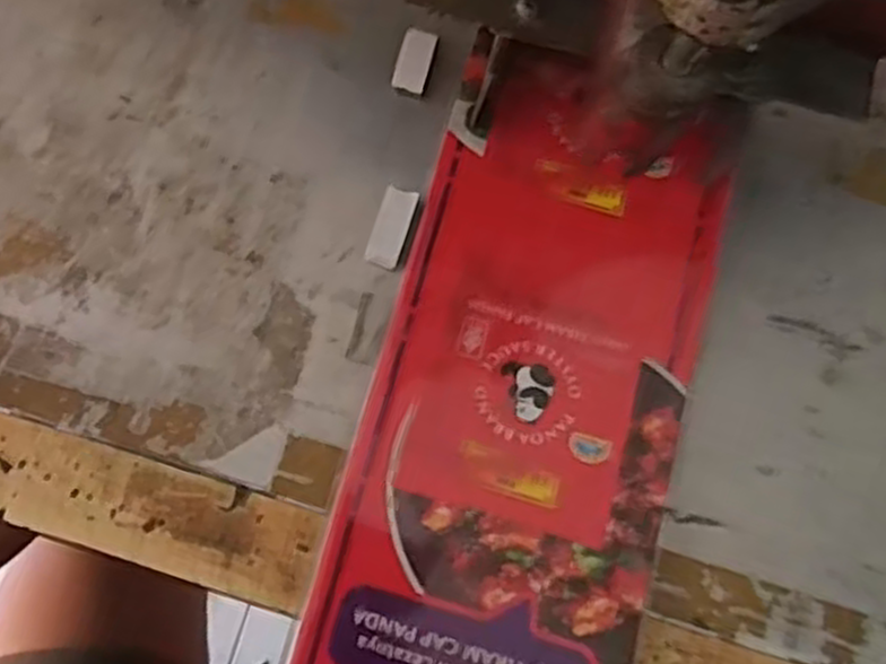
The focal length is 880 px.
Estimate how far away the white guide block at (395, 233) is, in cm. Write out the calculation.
Endpoints: (406, 190), (379, 268)
Real span ~ 2.9 cm
Span in the image = sqrt((406 - 379)**2 + (268 - 190)**2) = 83 px
Distance from the camera = focal length * real span / span in the image = 880 * 2.9 / 83 = 30.7 cm
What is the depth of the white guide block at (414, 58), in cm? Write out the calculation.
Endpoints: (423, 30), (405, 95)
Real span ~ 2.6 cm
Span in the image = sqrt((423 - 405)**2 + (95 - 30)**2) = 67 px
Distance from the camera = focal length * real span / span in the image = 880 * 2.6 / 67 = 34.1 cm
